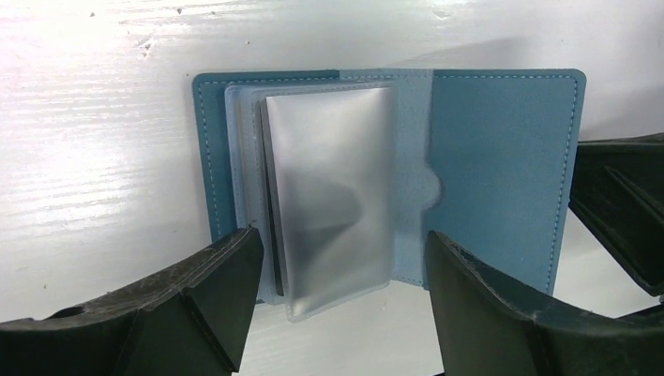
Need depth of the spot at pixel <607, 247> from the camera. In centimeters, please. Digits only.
16.9
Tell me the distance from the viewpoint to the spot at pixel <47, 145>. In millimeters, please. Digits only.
151
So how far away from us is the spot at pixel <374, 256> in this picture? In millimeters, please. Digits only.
186
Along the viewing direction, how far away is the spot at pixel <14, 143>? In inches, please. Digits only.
5.8
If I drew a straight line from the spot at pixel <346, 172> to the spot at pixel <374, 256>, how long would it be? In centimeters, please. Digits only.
4.5
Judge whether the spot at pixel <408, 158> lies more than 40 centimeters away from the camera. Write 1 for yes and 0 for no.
0
